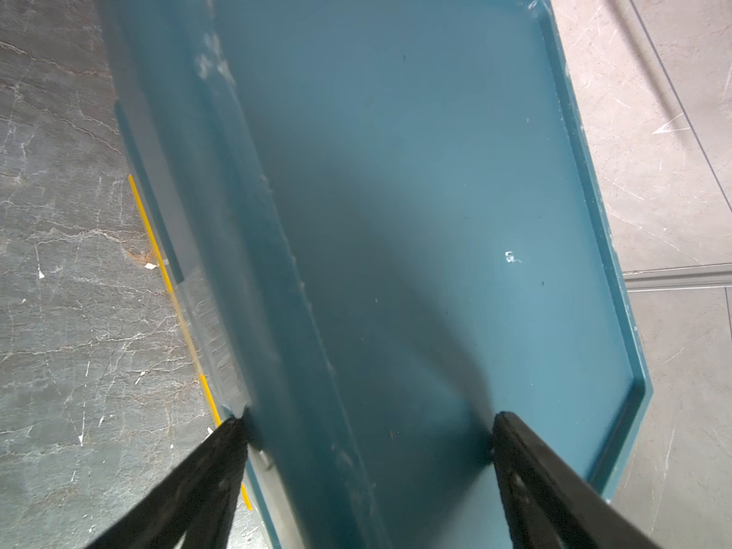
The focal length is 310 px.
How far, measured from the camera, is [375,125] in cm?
8.5

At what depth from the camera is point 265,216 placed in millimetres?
62

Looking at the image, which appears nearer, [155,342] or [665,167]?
[155,342]

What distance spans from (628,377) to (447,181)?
0.499 ft

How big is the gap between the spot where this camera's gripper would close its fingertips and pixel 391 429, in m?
0.020

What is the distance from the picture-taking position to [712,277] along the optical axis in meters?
0.625

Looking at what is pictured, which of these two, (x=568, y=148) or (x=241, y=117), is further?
(x=568, y=148)

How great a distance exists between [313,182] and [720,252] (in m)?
0.850

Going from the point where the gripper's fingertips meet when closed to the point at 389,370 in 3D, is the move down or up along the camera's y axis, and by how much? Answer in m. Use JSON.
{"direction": "up", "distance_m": 0.023}

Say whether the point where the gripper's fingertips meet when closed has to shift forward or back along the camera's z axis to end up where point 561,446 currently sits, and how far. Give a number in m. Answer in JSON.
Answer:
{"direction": "forward", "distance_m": 0.024}

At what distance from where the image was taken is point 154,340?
232mm

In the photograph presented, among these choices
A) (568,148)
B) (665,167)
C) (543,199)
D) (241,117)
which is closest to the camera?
(241,117)

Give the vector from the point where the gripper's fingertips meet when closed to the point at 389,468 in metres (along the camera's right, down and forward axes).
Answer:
(0.005, -0.001, -0.018)

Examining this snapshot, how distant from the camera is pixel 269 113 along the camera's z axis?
0.218 feet

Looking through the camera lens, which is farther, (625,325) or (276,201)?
(625,325)

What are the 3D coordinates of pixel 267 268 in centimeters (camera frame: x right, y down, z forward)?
(-2.0, -0.1, 6.2)

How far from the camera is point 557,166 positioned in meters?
0.148

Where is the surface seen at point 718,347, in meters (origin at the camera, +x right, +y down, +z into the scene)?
(0.692, 0.134, 0.603)

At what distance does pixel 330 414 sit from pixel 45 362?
0.239 meters

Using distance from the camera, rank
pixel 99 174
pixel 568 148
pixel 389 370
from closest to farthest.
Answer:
pixel 389 370, pixel 568 148, pixel 99 174

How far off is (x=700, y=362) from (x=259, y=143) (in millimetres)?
909

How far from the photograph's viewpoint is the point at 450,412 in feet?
0.302

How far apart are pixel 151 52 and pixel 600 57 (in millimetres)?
432

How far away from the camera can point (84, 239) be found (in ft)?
0.703

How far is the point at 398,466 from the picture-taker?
0.264 ft

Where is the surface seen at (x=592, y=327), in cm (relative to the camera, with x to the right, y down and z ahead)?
(11.0, 2.4, 14.9)
